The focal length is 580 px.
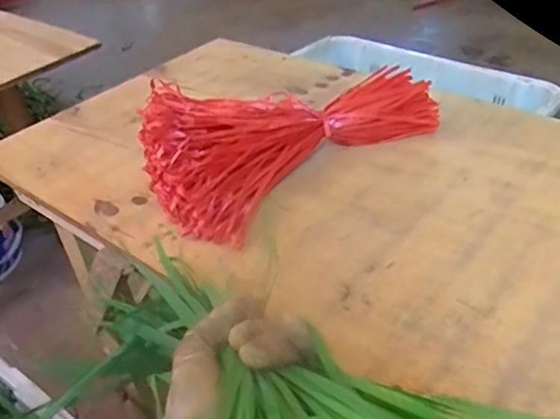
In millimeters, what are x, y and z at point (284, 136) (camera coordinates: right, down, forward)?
(4, -77, 611)

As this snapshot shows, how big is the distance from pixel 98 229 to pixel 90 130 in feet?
0.720

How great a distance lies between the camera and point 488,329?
439 millimetres

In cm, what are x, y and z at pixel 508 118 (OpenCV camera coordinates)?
(27.1, -10.8, 68.6)

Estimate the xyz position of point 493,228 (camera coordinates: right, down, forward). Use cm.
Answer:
(19.7, 1.7, 53.1)

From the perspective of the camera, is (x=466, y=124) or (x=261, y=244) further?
(x=466, y=124)

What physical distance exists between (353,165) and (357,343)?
0.813ft

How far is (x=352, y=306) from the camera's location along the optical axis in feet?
1.537

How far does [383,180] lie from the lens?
612mm

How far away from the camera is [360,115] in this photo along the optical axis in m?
0.648

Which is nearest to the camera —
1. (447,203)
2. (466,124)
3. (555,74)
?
(447,203)

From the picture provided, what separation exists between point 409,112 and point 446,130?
0.168ft

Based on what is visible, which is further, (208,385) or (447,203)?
(447,203)

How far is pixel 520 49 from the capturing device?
2.406 metres

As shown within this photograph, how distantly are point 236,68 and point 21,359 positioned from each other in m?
0.807

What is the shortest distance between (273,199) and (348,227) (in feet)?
0.276

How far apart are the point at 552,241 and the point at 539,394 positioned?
16.6 centimetres

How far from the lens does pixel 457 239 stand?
0.522 meters

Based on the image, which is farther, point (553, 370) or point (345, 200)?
point (345, 200)

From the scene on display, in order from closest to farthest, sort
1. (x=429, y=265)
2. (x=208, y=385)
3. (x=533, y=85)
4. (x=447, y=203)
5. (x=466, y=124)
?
(x=208, y=385), (x=429, y=265), (x=447, y=203), (x=466, y=124), (x=533, y=85)

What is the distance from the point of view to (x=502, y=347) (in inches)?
16.72

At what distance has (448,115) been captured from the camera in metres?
0.696

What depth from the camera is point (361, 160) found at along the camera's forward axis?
2.102ft
